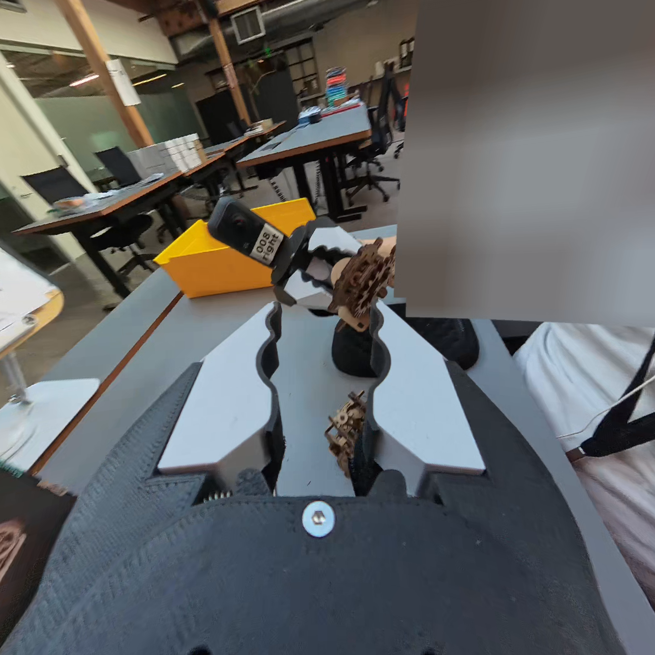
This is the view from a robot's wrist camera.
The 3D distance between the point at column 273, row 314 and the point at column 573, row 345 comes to 32.3 centimeters.
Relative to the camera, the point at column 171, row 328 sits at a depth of 52.9 centimeters.
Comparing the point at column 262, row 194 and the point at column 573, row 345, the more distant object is the point at column 262, row 194.
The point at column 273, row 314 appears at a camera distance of 12.2 centimeters.
